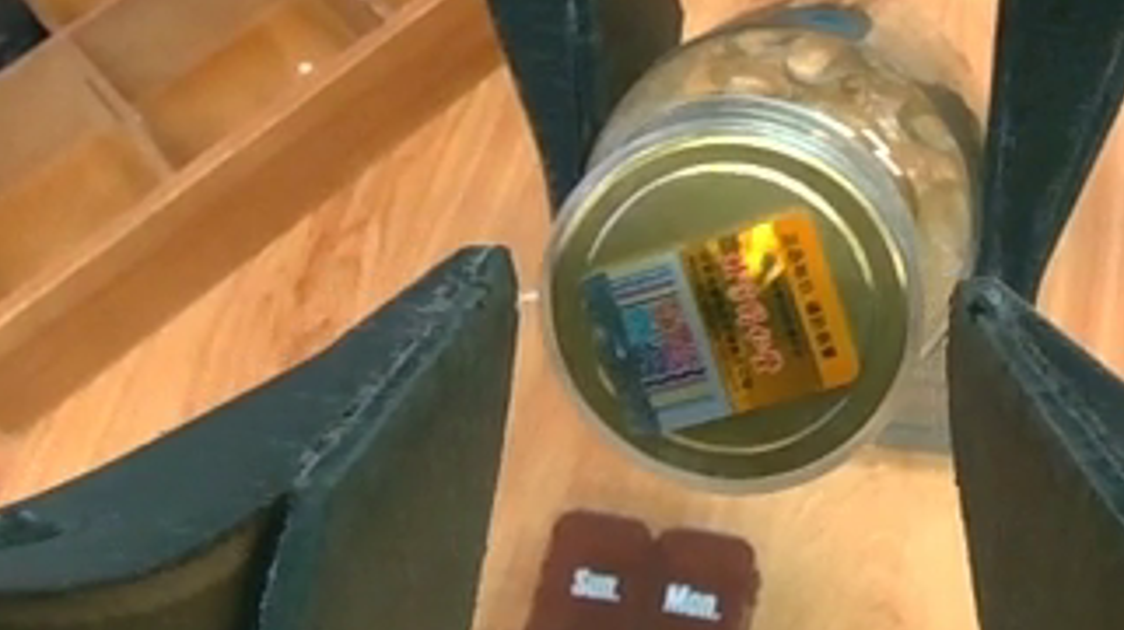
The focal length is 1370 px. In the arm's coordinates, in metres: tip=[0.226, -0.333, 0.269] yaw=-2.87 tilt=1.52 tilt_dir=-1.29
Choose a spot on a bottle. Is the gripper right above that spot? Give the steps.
Bottle: at (761, 246)
Going straight down, the gripper lands at: (725, 291)
Gap right in the image ≈ 0.006 m
Gap up in the image ≈ -0.003 m
Image right, in the arm's axes = (cos(yaw), sin(yaw)) = (cos(-2.87), sin(-2.87)) = (-0.963, -0.268)
Image up, in the arm's axes = (-sin(yaw), cos(yaw)) = (0.268, -0.963)
Move = gap right · image right + gap up · image up = 0.006 · (-0.963, -0.268) + (-0.003) · (0.268, -0.963) = (-0.007, 0.001) m
Goal = tip + move = (0.226, -0.333) + (-0.007, 0.001) = (0.219, -0.332) m
Distance to move = √((-0.007)² + 0.001²) = 0.007 m
Lined up (within 0.02 m)? 0.007 < 0.02, so yes
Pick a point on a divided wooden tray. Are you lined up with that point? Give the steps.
Divided wooden tray: at (246, 40)
Going straight down, the gripper lands at: (725, 291)
Gap right in the image ≈ -0.221 m
Gap up in the image ≈ 0.255 m
Image right, in the arm's axes = (cos(yaw), sin(yaw)) = (cos(-2.87), sin(-2.87)) = (-0.963, -0.268)
Image up, in the arm's axes = (-sin(yaw), cos(yaw)) = (0.268, -0.963)
Move = gap right · image right + gap up · image up = -0.221 · (-0.963, -0.268) + 0.255 · (0.268, -0.963) = (0.281, -0.186) m
Goal = tip + move = (0.226, -0.333) + (0.281, -0.186) = (0.507, -0.519) m
Distance to move = √(0.281² + (-0.186)²) = 0.337 m
Lined up (within 0.02 m)? 0.337 ≥ 0.02, so no
